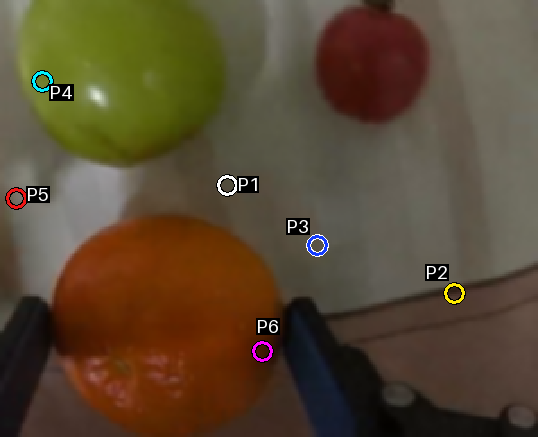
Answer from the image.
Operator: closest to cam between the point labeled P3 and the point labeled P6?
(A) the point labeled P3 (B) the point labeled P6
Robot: B
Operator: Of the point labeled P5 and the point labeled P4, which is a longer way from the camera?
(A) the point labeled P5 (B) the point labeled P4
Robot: A
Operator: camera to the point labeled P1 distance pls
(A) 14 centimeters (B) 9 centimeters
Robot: A
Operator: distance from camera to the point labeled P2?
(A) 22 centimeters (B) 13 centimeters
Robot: B
